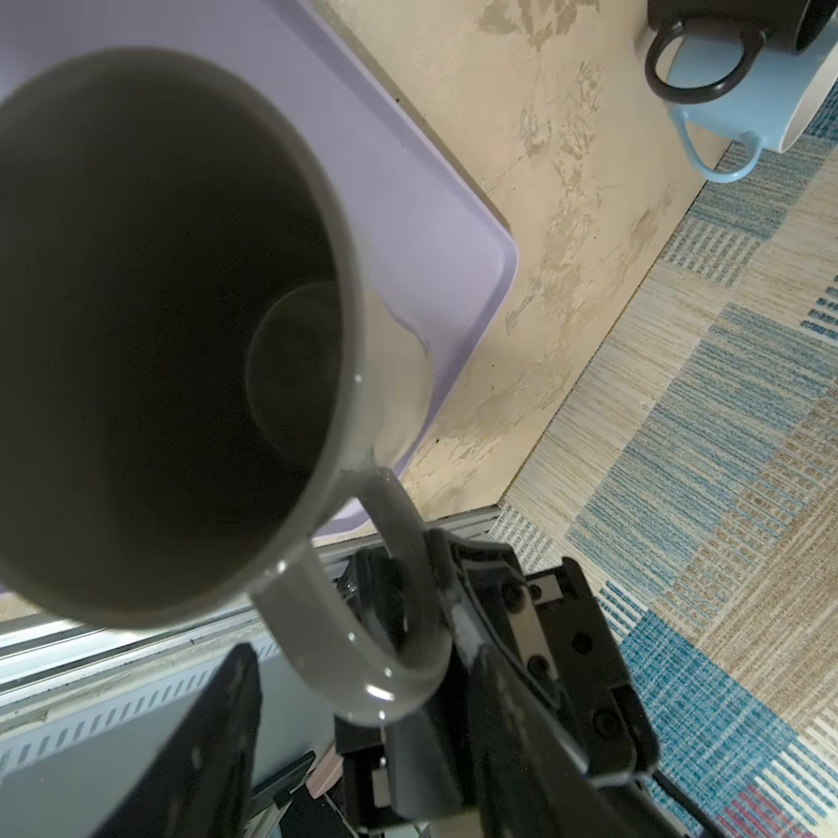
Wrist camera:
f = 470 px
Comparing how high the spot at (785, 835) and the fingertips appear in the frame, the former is lower.
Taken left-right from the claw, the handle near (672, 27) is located 21.4 cm to the right.
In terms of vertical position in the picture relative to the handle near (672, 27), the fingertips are further down.
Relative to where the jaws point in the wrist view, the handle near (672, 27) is 16.3 cm up.
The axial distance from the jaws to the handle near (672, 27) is 34.8 cm.
